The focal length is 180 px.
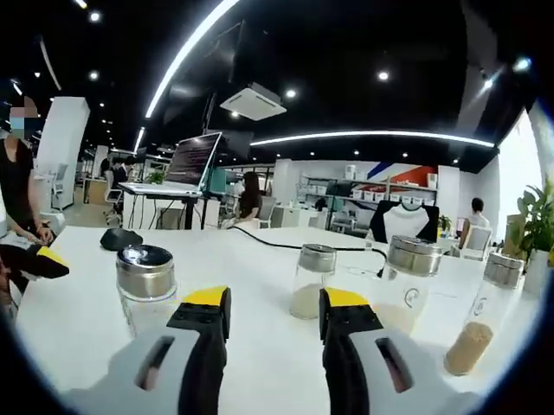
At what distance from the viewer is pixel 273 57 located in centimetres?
205.2

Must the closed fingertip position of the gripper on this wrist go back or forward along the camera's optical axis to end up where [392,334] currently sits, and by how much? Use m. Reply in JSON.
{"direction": "back", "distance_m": 0.081}

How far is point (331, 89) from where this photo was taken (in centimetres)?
261.9

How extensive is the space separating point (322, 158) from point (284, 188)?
1608 mm

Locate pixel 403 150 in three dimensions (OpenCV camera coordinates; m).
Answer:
(3.553, -1.581, 3.950)

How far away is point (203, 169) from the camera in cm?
60.4

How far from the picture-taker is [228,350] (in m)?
0.122

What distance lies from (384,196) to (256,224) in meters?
3.590

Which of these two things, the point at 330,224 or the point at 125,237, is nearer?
the point at 125,237

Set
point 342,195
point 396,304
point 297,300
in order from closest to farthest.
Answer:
point 396,304 < point 297,300 < point 342,195

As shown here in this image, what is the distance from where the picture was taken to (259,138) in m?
5.219

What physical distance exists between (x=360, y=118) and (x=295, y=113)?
4.784ft

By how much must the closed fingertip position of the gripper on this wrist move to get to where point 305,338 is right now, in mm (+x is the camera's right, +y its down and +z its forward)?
(20, 82, 26)

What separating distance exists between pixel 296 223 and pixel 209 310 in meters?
3.321

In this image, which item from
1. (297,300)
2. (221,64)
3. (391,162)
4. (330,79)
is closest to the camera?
(297,300)

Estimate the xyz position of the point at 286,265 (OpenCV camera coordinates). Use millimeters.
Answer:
(24, 127, 381)

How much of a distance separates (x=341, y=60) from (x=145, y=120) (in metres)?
5.285

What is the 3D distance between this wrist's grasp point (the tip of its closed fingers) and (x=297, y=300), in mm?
91

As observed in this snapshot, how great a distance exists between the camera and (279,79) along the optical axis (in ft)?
8.599

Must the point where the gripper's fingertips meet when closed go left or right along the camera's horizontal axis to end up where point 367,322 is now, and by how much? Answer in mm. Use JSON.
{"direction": "right", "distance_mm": 29}

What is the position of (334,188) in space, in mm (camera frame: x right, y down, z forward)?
(1255, -404, 3707)

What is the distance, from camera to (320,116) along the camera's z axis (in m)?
3.645

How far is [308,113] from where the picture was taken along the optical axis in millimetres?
3635

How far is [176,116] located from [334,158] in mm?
5478

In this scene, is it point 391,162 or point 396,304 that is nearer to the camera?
point 396,304

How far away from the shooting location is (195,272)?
0.268 m

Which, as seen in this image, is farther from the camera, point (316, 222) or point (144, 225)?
point (316, 222)
